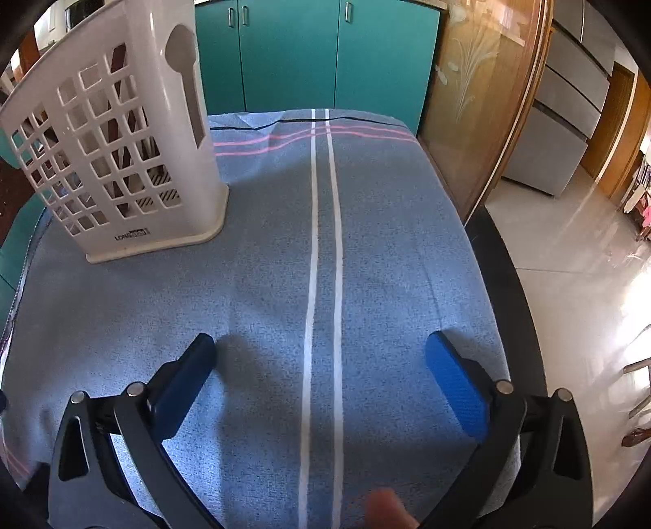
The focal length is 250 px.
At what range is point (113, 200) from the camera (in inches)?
4.24

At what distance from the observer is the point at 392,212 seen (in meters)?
0.15

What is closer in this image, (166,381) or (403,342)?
(166,381)

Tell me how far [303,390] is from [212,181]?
133mm

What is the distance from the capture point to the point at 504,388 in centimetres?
6.1

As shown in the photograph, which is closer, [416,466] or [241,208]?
[416,466]

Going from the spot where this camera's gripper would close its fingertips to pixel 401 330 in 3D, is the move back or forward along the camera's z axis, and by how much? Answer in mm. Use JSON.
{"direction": "back", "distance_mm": 20}

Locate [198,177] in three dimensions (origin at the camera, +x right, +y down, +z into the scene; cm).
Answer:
(-7.0, -4.9, 12.4)

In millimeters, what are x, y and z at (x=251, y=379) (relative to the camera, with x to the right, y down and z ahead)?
(-31, 51, 100)

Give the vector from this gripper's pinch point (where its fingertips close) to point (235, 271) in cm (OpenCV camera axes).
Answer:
(-4.8, -3.2, 0.4)

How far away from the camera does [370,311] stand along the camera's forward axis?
4.61 inches

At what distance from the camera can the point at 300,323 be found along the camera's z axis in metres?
0.12

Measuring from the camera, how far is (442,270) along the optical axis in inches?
4.91

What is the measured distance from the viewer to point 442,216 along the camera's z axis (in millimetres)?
147

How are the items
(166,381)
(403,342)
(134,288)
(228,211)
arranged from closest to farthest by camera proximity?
(166,381) → (403,342) → (134,288) → (228,211)

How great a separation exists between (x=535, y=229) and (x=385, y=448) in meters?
1.27

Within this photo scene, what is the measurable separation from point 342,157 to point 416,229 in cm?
8.2

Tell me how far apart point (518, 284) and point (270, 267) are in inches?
34.65

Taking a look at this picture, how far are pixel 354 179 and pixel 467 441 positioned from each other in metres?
0.17

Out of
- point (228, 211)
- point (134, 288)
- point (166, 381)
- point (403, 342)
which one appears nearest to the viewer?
point (166, 381)

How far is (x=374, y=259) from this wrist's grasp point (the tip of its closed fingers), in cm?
4.8

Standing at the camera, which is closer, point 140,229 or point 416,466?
point 416,466

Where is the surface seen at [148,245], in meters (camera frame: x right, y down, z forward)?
(-0.118, -0.013, 0.142)

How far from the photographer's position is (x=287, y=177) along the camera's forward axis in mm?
173

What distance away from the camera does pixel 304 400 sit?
0.309 feet

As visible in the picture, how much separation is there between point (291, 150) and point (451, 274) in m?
0.15

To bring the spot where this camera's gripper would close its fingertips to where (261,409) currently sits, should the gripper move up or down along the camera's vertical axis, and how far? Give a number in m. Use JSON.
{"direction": "down", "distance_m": 0.025}
